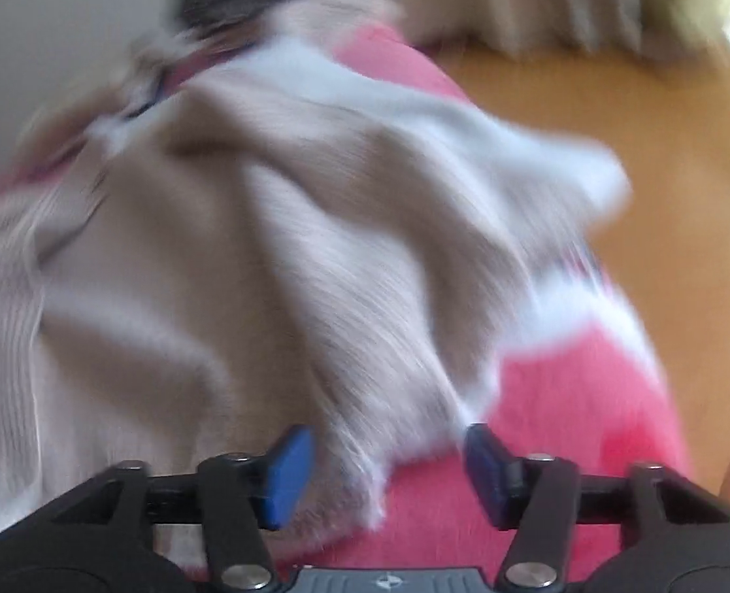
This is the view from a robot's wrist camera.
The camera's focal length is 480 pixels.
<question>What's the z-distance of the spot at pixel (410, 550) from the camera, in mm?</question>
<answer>185mm</answer>
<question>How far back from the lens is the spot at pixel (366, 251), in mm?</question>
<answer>242mm</answer>
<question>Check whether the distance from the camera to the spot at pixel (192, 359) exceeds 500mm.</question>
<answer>No</answer>
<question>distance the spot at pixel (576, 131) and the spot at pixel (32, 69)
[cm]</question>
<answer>180.4cm</answer>
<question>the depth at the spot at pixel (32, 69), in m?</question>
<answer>1.301m</answer>
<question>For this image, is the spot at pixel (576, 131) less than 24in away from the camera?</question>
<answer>No</answer>
